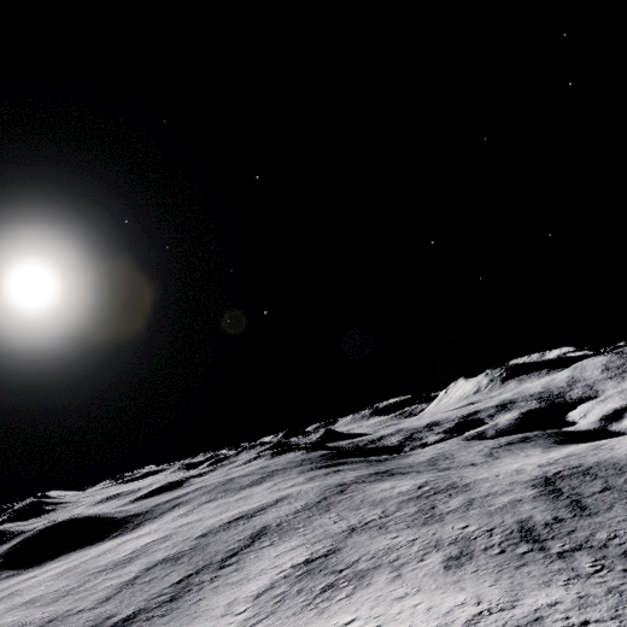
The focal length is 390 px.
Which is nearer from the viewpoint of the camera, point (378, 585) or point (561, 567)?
point (561, 567)

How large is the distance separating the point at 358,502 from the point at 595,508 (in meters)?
34.8

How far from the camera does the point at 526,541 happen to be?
34.6m

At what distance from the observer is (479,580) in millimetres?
28883

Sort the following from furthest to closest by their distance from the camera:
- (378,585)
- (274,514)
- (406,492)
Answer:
(274,514) → (406,492) → (378,585)

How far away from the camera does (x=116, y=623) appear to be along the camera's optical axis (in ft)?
140

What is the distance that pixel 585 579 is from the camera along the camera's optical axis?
2628cm

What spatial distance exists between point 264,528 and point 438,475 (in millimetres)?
37205

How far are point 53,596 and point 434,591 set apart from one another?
6907 centimetres

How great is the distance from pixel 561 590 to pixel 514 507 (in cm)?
2075

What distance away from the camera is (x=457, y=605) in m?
25.2

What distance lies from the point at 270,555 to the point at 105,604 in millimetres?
24371

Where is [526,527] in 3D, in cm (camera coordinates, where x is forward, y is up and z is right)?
(3792, -2130, 2046)

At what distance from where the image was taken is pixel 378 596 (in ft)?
101

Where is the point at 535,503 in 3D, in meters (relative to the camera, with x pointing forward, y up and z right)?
(43.78, -21.78, 24.56)

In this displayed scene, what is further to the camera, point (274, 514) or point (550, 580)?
point (274, 514)

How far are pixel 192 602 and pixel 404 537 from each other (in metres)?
26.3

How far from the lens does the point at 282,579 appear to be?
137 ft

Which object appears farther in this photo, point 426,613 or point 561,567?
point 561,567

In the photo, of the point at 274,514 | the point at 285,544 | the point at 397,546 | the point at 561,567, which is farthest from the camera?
the point at 274,514

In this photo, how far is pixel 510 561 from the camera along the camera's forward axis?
1236 inches

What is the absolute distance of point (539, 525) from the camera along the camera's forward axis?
37804 mm

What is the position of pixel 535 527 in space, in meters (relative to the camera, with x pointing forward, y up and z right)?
(37.42, -20.99, 21.07)
